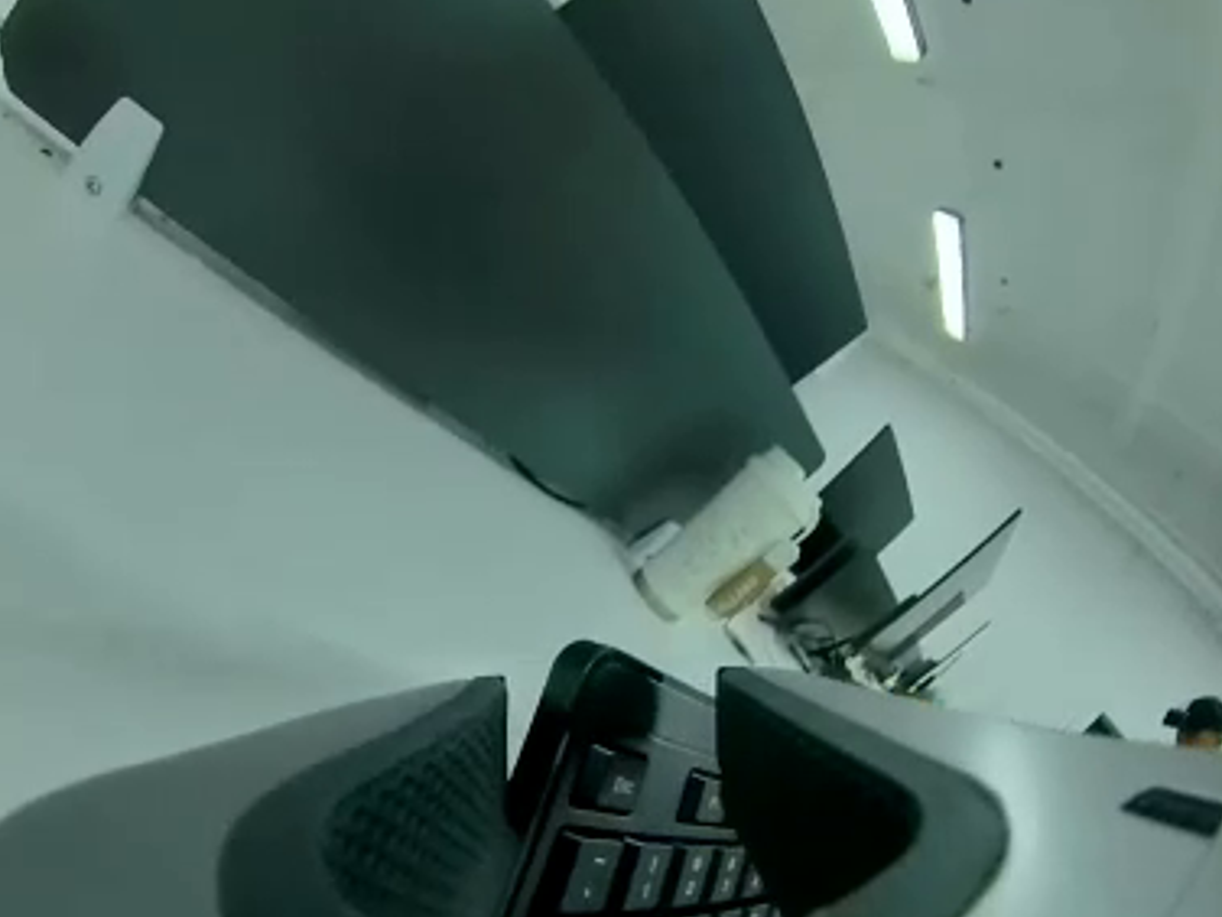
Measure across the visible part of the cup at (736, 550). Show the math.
Actual span ≈ 10.7 cm
Opposite edges: (703, 509), (772, 595)
Span in pixels = √((772 − 703)² + (595 − 509)²) = 110 px
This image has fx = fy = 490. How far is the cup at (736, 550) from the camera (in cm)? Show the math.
Distance from the camera = focal length × actual span ÷ span in pixels = 490 × 10.7 ÷ 110 = 47.7 cm
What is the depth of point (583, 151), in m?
0.291
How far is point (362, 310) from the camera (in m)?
0.305
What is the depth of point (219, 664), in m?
0.121
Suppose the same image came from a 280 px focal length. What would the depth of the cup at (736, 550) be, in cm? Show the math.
Distance from the camera = focal length × actual span ÷ span in pixels = 280 × 10.7 ÷ 110 = 27.2 cm
